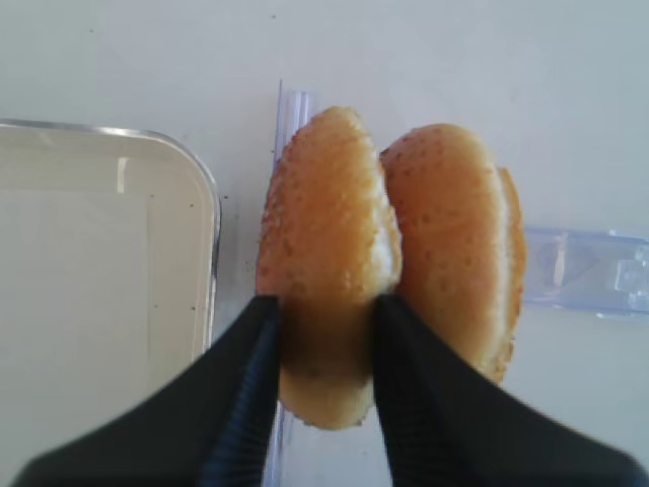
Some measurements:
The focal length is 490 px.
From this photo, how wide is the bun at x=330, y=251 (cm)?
3.4
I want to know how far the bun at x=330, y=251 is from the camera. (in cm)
10.9
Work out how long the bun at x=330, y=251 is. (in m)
0.081
